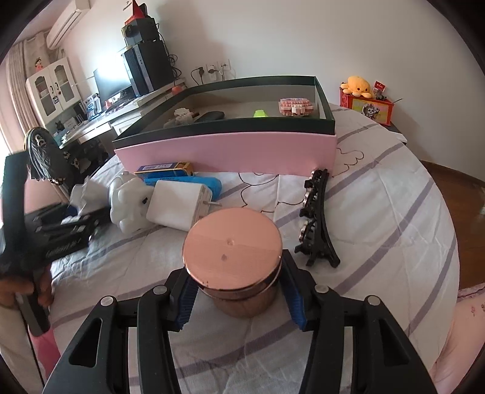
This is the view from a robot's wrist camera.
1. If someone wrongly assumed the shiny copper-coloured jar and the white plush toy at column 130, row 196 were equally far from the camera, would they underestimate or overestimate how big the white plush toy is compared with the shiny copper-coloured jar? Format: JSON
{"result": "underestimate"}
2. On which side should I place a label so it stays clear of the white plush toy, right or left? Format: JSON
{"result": "right"}
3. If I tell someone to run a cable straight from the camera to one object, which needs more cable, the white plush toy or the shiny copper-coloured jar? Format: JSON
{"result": "the white plush toy"}
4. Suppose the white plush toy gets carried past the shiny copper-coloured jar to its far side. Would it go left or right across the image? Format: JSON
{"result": "right"}
